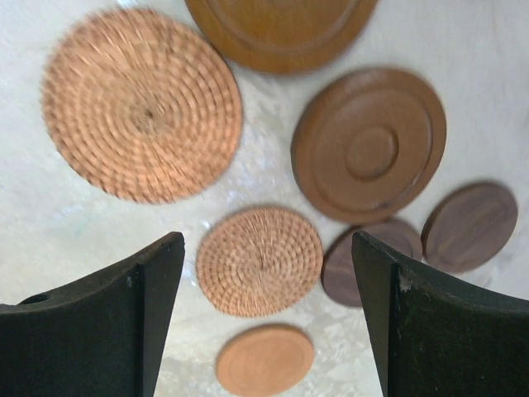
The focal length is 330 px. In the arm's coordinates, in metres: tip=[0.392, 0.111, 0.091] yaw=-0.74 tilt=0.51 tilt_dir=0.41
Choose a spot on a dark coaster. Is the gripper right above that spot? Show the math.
Dark coaster: pixel (473, 223)
Spot straight below the gripper: (242, 179)
Error right in the image ≈ 0.194 m
Error up in the image ≈ -0.055 m
Image right, in the arm's axes = (cos(yaw), sin(yaw)) = (cos(-0.74), sin(-0.74)) = (0.738, -0.674)
Image up, in the arm's axes = (-sin(yaw), cos(yaw)) = (0.674, 0.738)
Move = error right * image right + error up * image up = 0.194 * (0.738, -0.674) + (-0.055) * (0.674, 0.738) = (0.106, -0.171) m
New position = tip + move = (0.392, 0.111) + (0.106, -0.171) = (0.498, -0.060) m
Distance to move = sqrt(0.106^2 + (-0.171)^2) = 0.201 m
Lined up (within 0.02 m)? 0.201 >= 0.02, so no
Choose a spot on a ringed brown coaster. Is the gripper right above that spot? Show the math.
Ringed brown coaster: pixel (142, 101)
Spot straight below the gripper: (242, 179)
Error right in the image ≈ -0.056 m
Error up in the image ≈ 0.053 m
Image right, in the arm's axes = (cos(yaw), sin(yaw)) = (cos(-0.74), sin(-0.74)) = (0.738, -0.674)
Image up, in the arm's axes = (-sin(yaw), cos(yaw)) = (0.674, 0.738)
Move = error right * image right + error up * image up = -0.056 * (0.738, -0.674) + 0.053 * (0.674, 0.738) = (-0.006, 0.077) m
New position = tip + move = (0.392, 0.111) + (-0.006, 0.077) = (0.386, 0.188) m
Distance to move = sqrt((-0.006)^2 + 0.077^2) = 0.077 m
Lined up (within 0.02 m)? 0.077 >= 0.02, so no
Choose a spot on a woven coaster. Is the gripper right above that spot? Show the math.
Woven coaster: pixel (259, 260)
Spot straight below the gripper: (242, 179)
Error right in the image ≈ 0.009 m
Error up in the image ≈ -0.063 m
Image right, in the arm's axes = (cos(yaw), sin(yaw)) = (cos(-0.74), sin(-0.74)) = (0.738, -0.674)
Image up, in the arm's axes = (-sin(yaw), cos(yaw)) = (0.674, 0.738)
Move = error right * image right + error up * image up = 0.009 * (0.738, -0.674) + (-0.063) * (0.674, 0.738) = (-0.036, -0.053) m
New position = tip + move = (0.392, 0.111) + (-0.036, -0.053) = (0.356, 0.058) m
Distance to move = sqrt((-0.036)^2 + (-0.053)^2) = 0.064 m
Lined up (within 0.02 m)? 0.064 >= 0.02, so no
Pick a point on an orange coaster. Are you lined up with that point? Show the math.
Orange coaster: pixel (269, 357)
Spot straight below the gripper: (242, 179)
Error right in the image ≈ 0.017 m
Error up in the image ≈ -0.173 m
Image right, in the arm's axes = (cos(yaw), sin(yaw)) = (cos(-0.74), sin(-0.74)) = (0.738, -0.674)
Image up, in the arm's axes = (-sin(yaw), cos(yaw)) = (0.674, 0.738)
Move = error right * image right + error up * image up = 0.017 * (0.738, -0.674) + (-0.173) * (0.674, 0.738) = (-0.104, -0.139) m
New position = tip + move = (0.392, 0.111) + (-0.104, -0.139) = (0.288, -0.028) m
Distance to move = sqrt((-0.104)^2 + (-0.139)^2) = 0.174 m
Lined up (within 0.02 m)? 0.174 >= 0.02, so no
